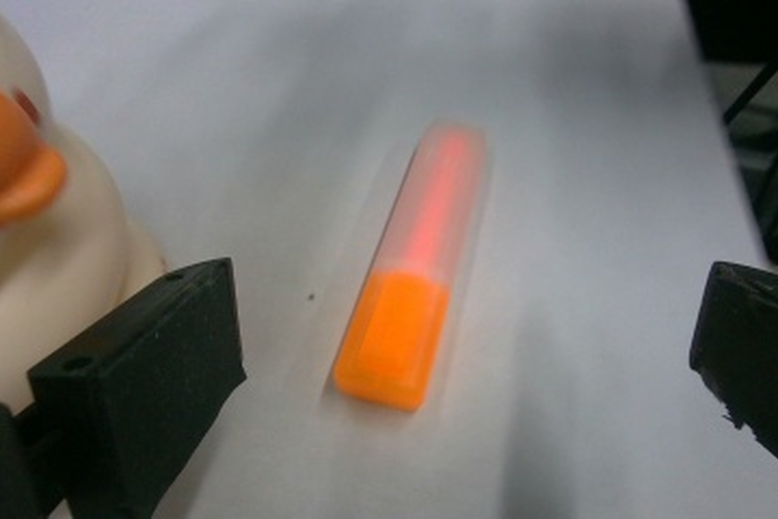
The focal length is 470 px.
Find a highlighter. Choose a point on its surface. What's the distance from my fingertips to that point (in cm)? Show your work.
Where the fingertips would meet: at (461, 291), depth ≈ 11.4 cm
Highlighter: at (385, 362), depth ≈ 13.0 cm
Ahead = object depth - fingertip depth = 13.0 - 11.4 = 1.6 cm
Right of the fingertips ≈ -1.9 cm
Down from the fingertips ≈ 2.1 cm
Distance = √(ahead² + right² + down²) = √(1.6² + (-1.9)² + 2.1²) = 3.3 cm
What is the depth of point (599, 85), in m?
0.242
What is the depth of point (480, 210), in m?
0.185
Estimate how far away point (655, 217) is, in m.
0.189
